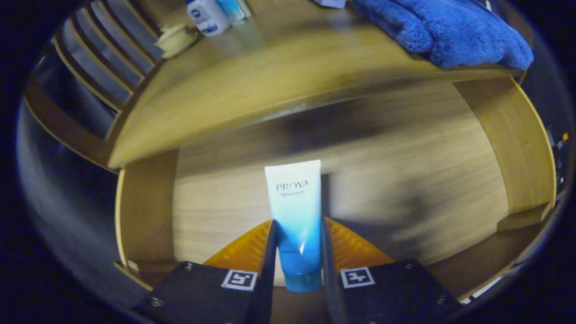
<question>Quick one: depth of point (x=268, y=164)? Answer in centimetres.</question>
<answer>About 24.4cm.</answer>
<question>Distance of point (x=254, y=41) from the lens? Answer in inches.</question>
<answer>About 7.2in.</answer>
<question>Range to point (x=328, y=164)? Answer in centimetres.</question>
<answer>That's 21.7cm.</answer>
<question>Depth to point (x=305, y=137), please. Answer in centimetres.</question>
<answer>Around 24.2cm.</answer>
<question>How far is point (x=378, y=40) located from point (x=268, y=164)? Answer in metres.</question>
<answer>It comes to 0.204m.</answer>
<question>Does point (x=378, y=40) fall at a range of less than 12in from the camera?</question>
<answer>yes</answer>
